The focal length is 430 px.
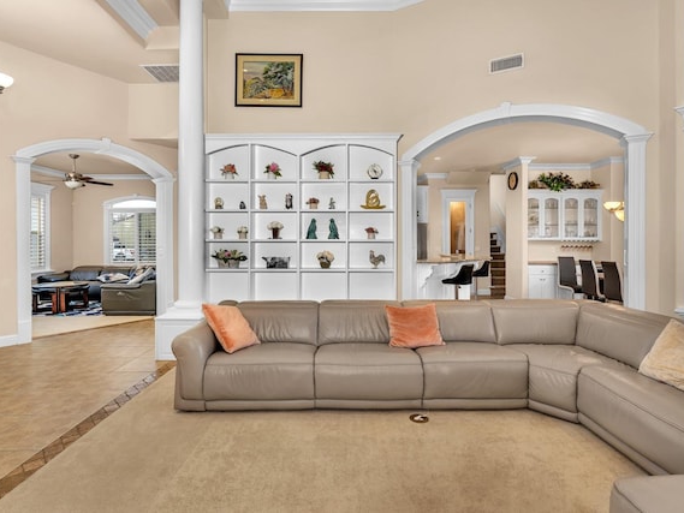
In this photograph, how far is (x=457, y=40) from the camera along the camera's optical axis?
517 cm

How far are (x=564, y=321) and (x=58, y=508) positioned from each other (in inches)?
150

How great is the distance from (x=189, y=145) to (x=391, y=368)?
349 centimetres

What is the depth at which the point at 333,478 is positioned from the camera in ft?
7.61

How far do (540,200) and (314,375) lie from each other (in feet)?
26.0

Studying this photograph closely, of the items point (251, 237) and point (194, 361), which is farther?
point (251, 237)

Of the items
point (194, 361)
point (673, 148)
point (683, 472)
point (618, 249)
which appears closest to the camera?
point (683, 472)

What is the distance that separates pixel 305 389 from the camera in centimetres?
318

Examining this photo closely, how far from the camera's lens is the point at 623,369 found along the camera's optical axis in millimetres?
2979

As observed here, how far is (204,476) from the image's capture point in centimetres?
235

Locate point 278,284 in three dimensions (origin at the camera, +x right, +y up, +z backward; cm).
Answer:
(-81, -35, -542)

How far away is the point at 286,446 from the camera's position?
105 inches

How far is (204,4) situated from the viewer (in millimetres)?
5114

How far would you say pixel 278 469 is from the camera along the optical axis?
2413 millimetres

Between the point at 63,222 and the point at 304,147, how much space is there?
8155 mm

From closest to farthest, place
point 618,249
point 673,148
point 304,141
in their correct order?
1. point 673,148
2. point 304,141
3. point 618,249

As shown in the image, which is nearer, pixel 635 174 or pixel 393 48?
pixel 635 174

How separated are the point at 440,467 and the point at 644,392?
1274mm

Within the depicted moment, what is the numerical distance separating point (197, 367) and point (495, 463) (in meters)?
2.11

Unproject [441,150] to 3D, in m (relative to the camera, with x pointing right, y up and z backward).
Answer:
(1.88, 1.99, -8.05)

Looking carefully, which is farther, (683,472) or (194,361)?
(194,361)

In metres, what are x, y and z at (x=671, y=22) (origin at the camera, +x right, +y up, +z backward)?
(3.25, 2.31, -4.22)

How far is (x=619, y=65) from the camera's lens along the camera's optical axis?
15.1ft
